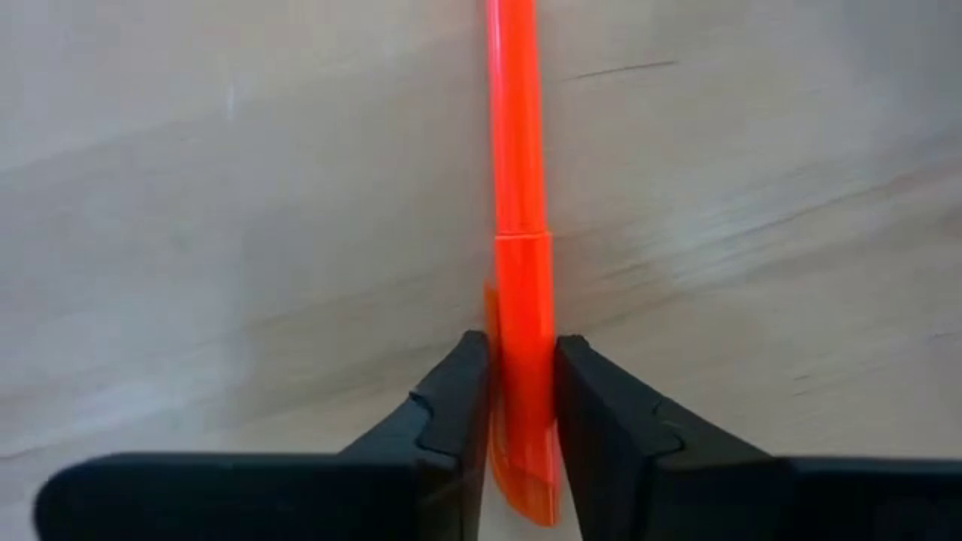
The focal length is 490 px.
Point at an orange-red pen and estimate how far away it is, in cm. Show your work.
Pixel: (516, 166)
Opposite edges: (493, 263), (551, 261)
Apparent size = √((551 - 493)² + (263 - 261)²) = 58 px
Physical size ≈ 1.2 cm
Distance = focal length · physical size / apparent size = 490 · 1.2 / 58 = 10.1 cm
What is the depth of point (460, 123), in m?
0.11
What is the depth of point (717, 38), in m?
0.11
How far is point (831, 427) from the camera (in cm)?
11.5
